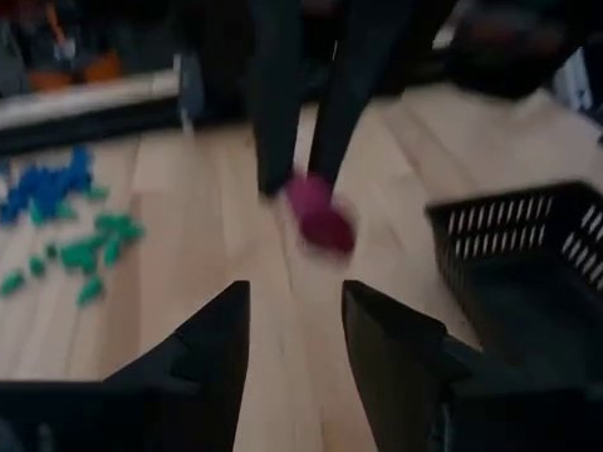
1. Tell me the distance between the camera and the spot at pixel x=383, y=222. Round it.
I'd estimate 35 cm.
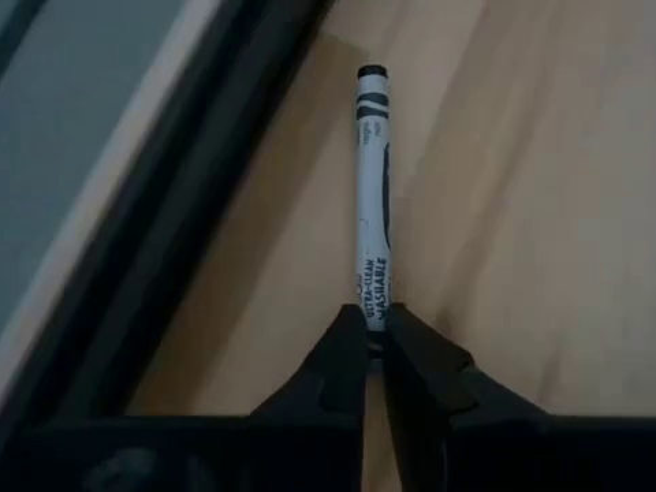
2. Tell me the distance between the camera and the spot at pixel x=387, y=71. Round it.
I'd estimate 12 cm.
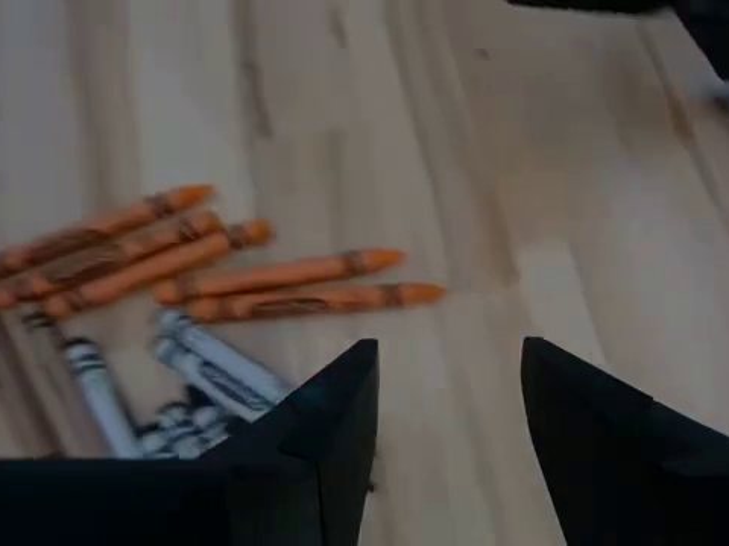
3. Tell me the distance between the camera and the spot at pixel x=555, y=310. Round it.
I'd estimate 18 cm.
